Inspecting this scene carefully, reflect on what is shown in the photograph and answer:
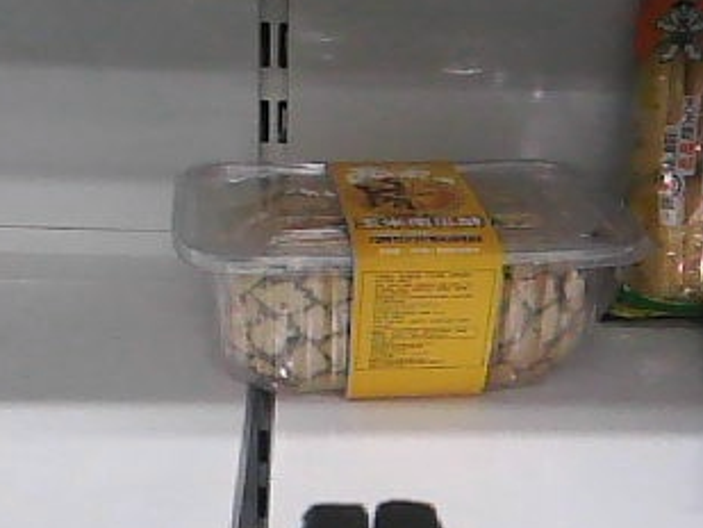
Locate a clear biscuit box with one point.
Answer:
(412, 278)

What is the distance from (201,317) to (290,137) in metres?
0.14

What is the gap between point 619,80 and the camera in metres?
0.72

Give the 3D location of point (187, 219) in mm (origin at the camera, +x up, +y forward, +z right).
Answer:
(23, 588, -85)

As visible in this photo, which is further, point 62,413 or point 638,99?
point 638,99

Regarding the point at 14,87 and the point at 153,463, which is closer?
the point at 153,463

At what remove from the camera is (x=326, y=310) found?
55.3 cm

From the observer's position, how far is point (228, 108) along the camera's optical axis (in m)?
0.73

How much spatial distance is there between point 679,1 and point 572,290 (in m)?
0.21

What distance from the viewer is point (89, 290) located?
71.2 cm

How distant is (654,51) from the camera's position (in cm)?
67.3

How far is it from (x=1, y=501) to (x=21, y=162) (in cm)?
30.8

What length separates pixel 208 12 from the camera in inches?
27.79

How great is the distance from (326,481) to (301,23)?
31.9cm

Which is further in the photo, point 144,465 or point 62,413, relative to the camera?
point 62,413

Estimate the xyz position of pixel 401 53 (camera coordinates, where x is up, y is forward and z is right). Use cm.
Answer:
(13.3, 71.5, 3.2)

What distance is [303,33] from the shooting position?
71.0cm

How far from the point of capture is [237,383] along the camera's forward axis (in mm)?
601
